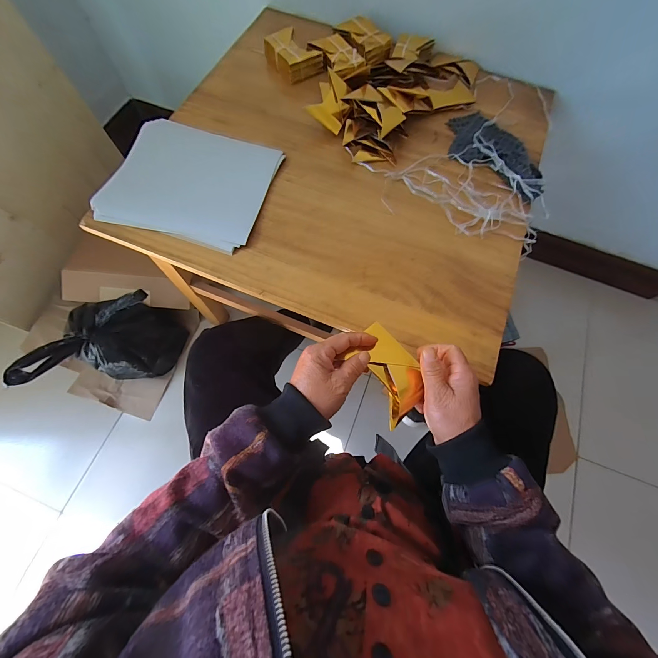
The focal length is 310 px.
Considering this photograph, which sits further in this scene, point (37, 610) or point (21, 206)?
point (21, 206)

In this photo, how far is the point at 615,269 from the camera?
0.95 meters

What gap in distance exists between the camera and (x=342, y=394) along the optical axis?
0.973ft

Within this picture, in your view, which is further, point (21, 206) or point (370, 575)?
point (21, 206)

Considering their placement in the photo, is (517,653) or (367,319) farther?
(367,319)

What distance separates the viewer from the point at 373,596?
0.20 m

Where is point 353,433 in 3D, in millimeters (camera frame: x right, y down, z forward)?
(64, 276, 812)

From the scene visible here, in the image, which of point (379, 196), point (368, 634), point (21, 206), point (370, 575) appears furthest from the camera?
point (21, 206)

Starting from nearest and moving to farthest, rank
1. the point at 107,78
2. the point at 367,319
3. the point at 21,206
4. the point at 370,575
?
the point at 370,575
the point at 367,319
the point at 21,206
the point at 107,78

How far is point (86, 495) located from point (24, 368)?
0.34 meters

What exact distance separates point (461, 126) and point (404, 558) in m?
0.68

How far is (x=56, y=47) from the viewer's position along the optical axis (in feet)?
2.61

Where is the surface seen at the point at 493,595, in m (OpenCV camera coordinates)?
(0.108, 0.175, 0.201)

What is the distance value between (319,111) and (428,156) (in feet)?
0.70

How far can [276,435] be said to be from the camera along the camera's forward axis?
0.888ft

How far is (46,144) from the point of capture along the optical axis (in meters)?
0.81

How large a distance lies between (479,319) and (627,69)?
0.98 metres

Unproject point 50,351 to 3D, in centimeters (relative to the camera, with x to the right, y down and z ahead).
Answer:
(-62.3, 5.0, 68.4)

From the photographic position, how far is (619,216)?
88.2 centimetres

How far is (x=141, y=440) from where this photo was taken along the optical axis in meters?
0.82

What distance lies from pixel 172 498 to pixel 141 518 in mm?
26

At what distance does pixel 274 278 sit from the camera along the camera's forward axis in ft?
1.51

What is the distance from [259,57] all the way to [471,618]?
2.890 ft
